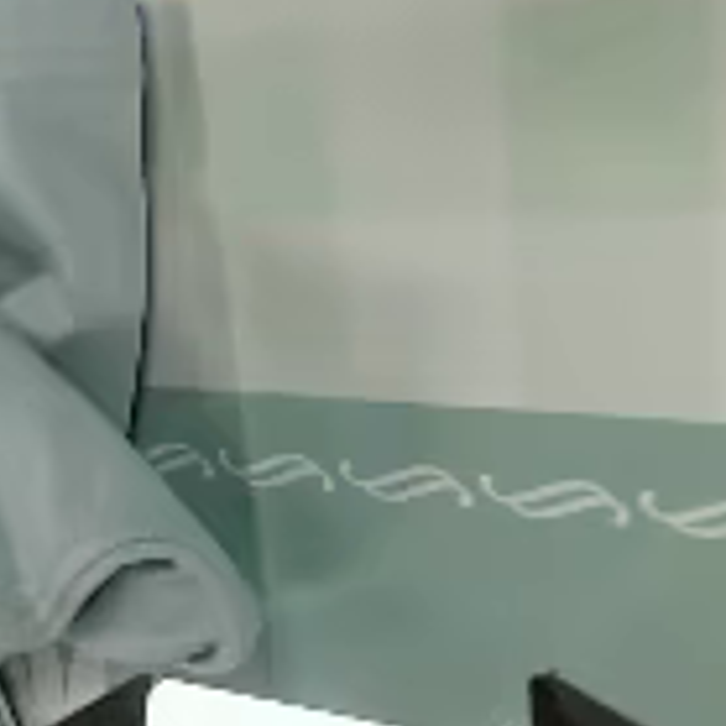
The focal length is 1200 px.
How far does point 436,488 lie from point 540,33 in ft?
0.331

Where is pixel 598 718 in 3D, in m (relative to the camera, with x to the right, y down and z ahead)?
(0.034, 0.052, 0.172)

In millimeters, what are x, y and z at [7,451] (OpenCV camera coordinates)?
(-87, 22, 289)

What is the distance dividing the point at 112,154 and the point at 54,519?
0.295 ft

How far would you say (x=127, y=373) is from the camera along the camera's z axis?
31.0cm

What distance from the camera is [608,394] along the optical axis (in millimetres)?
251

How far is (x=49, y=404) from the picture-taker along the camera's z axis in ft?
0.957

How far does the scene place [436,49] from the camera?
0.828 feet

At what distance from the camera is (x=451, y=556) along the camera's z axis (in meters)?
0.279

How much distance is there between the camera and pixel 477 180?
0.254 meters

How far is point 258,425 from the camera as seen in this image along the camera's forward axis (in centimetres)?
29.8

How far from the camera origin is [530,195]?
0.249 meters

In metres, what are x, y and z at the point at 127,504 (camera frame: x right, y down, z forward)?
(-0.056, 0.034, 0.283)

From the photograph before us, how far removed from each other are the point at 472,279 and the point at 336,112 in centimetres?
4.7

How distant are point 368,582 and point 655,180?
0.119 meters

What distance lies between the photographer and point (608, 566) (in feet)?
0.853

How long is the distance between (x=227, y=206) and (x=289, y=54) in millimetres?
39

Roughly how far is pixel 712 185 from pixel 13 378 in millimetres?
168
